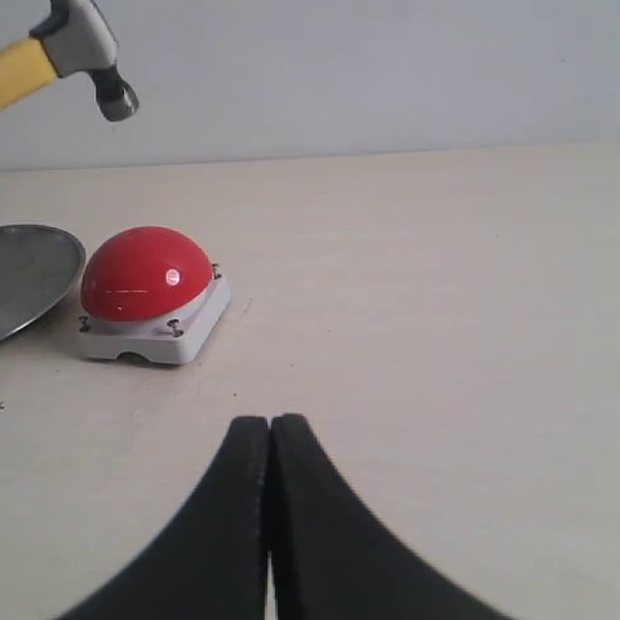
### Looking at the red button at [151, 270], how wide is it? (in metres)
0.085

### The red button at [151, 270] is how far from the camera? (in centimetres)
40.4

